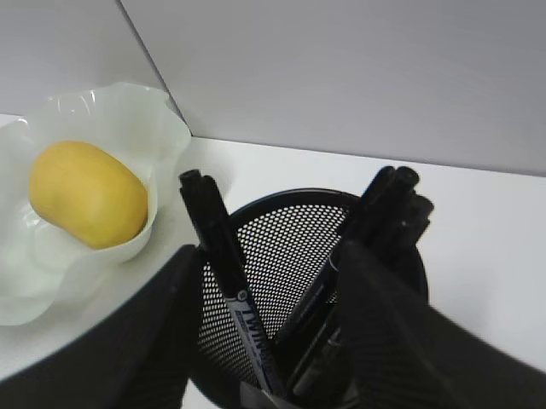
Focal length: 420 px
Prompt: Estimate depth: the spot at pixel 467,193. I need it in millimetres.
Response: The spot at pixel 467,193 sits 251 mm from the camera.

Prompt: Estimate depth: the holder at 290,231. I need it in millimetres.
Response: The holder at 290,231 sits 166 mm from the camera.

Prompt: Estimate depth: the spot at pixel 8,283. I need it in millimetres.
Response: The spot at pixel 8,283 sits 316 mm from the camera.

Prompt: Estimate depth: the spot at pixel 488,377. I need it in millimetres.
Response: The spot at pixel 488,377 sits 61 mm from the camera.

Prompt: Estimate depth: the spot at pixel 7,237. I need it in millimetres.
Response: The spot at pixel 7,237 sits 351 mm from the camera.

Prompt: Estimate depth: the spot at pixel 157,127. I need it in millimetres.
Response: The spot at pixel 157,127 sits 345 mm from the camera.

